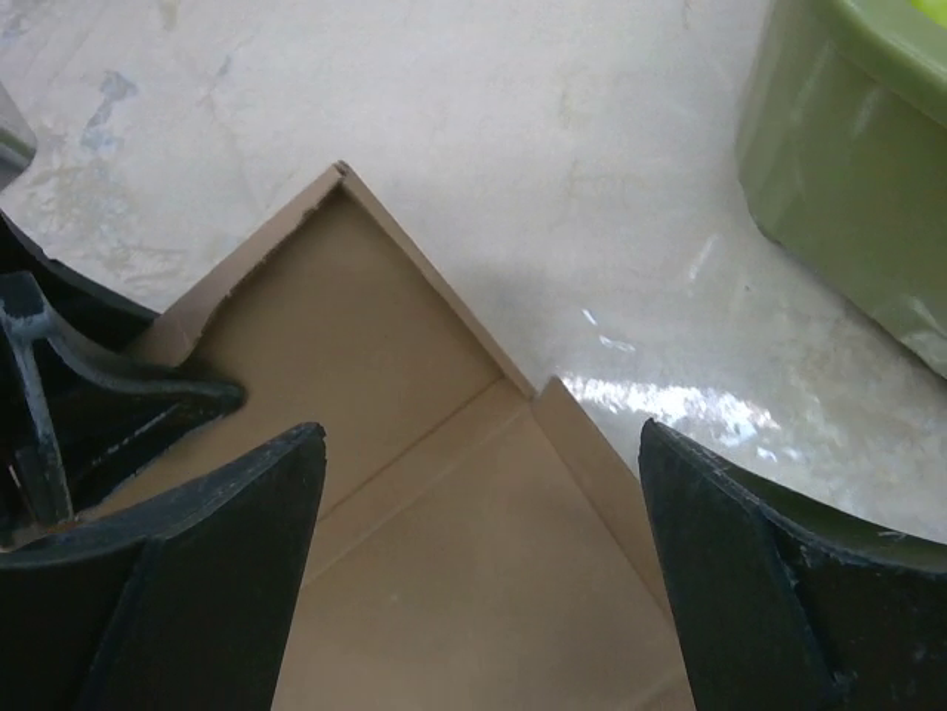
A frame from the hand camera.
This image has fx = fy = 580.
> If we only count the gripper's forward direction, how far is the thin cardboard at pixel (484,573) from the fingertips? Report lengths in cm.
2.0
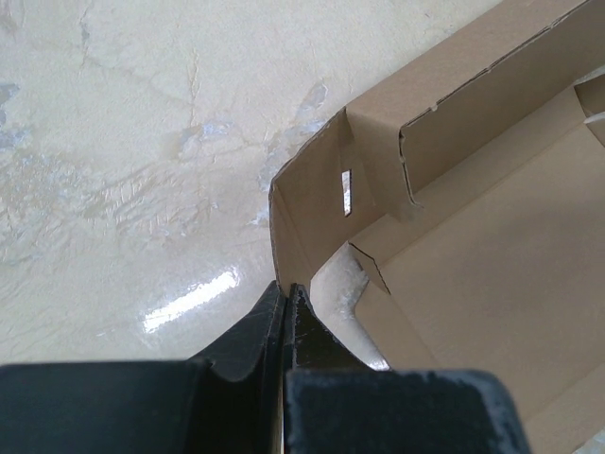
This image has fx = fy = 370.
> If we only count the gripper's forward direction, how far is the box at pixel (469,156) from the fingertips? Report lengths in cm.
12.7
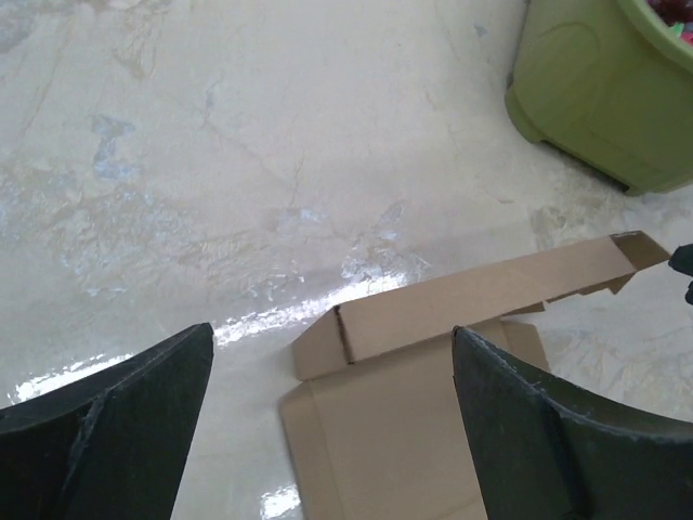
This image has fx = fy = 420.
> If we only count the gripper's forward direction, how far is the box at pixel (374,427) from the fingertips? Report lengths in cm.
4.4
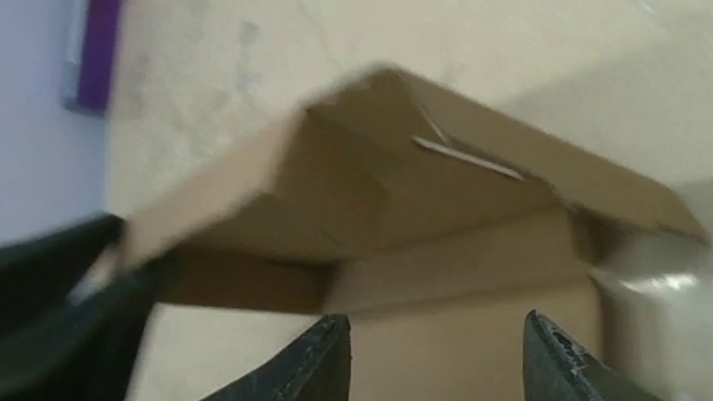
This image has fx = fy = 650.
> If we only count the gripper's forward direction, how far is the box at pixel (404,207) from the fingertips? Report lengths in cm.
10.0
